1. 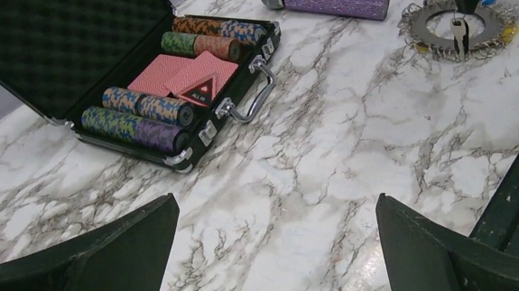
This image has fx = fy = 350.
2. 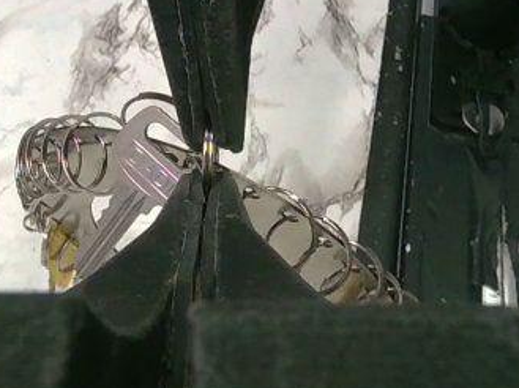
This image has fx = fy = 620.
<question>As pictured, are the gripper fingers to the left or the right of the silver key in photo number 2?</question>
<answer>right</answer>
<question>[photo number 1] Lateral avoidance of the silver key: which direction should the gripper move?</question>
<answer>left</answer>
